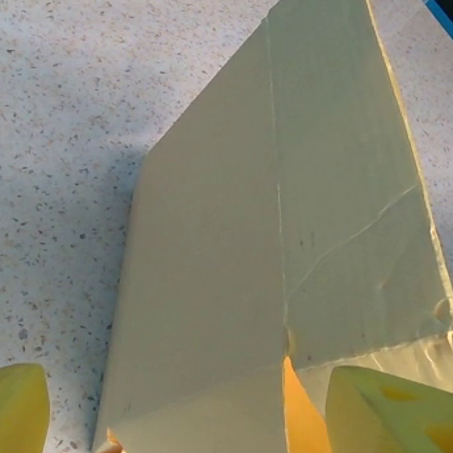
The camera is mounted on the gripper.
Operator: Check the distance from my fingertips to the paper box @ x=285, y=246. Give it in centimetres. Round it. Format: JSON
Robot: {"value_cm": 7}
